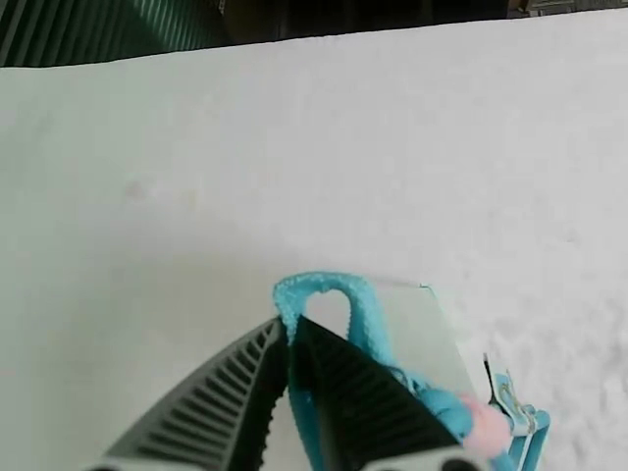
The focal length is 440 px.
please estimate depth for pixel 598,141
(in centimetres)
29.4 centimetres
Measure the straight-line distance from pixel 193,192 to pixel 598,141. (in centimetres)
28.9 centimetres
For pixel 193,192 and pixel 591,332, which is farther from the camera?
pixel 193,192
